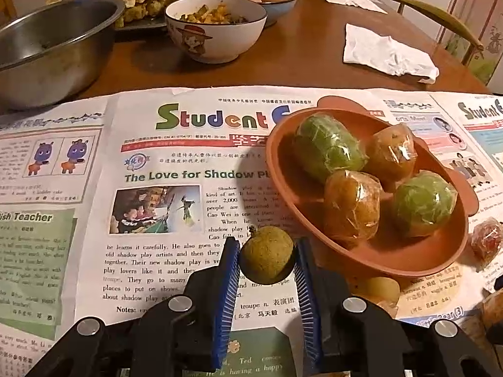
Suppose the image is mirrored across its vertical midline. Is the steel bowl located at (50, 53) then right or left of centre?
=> right
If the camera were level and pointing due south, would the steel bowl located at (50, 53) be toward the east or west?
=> east
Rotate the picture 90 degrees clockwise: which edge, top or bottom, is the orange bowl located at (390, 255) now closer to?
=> bottom
